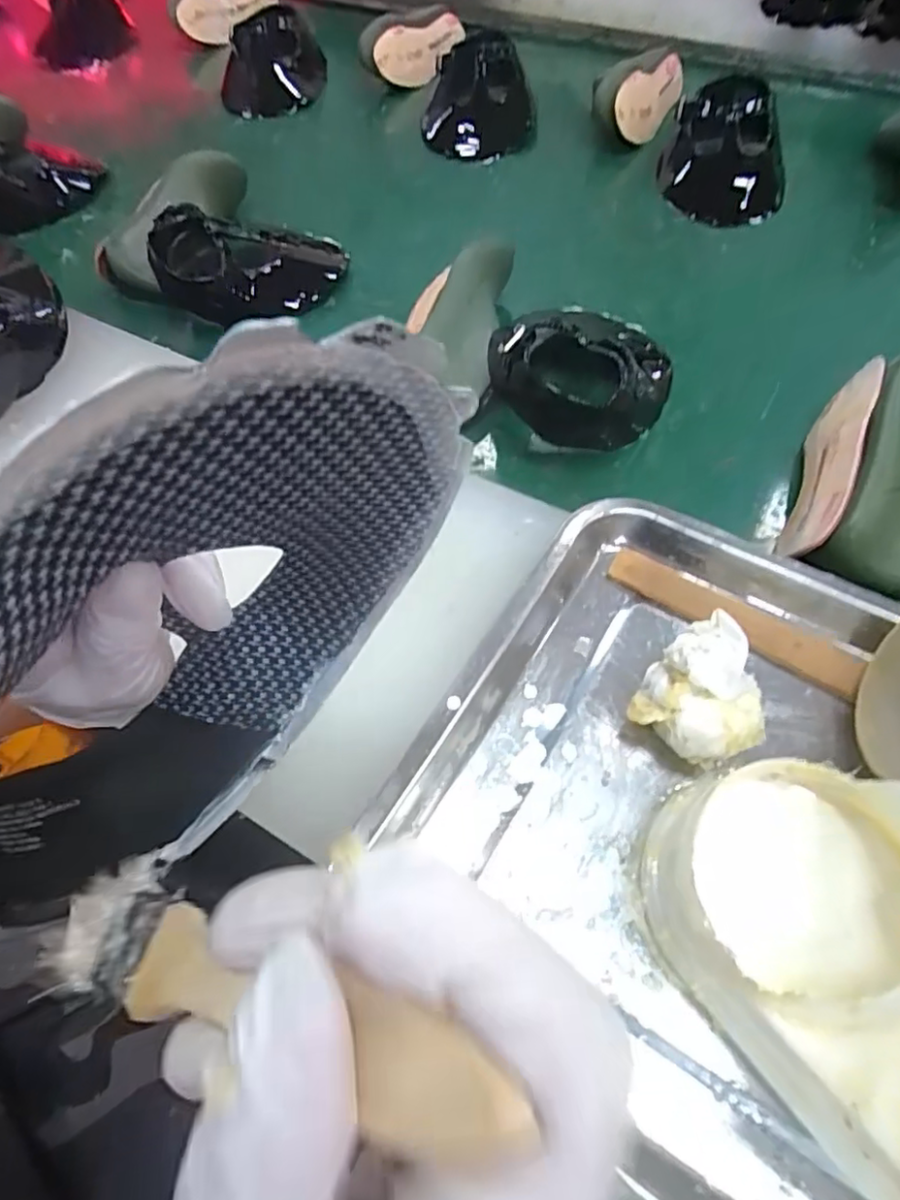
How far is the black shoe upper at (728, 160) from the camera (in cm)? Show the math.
Edge pixels: (729, 74), (729, 228)
Real size ≈ 15.3 cm
Size in pixels = 228 − 74 = 154 px
Focal length ≈ 620 px
Depth = focal length × real size / size in pixels = 620 × 15.3 / 154 = 61.6 cm
